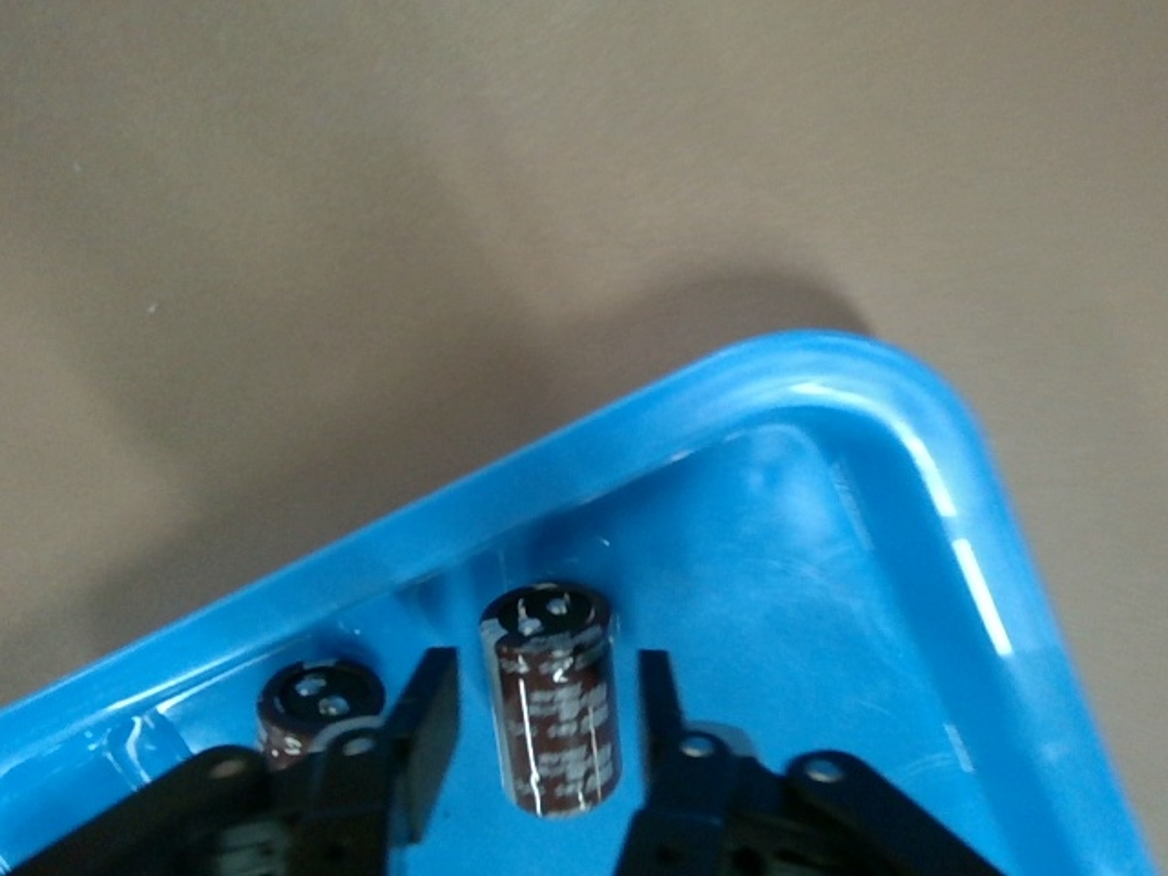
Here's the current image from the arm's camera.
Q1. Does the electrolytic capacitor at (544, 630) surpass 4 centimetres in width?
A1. no

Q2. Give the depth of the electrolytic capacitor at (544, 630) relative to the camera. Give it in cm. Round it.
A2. Around 15 centimetres.

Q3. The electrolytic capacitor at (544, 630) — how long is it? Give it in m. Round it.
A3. close to 0.05 metres

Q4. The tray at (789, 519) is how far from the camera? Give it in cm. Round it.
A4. Maybe 17 centimetres.

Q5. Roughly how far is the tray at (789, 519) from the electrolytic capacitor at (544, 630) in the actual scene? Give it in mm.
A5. Looks like 62 millimetres.

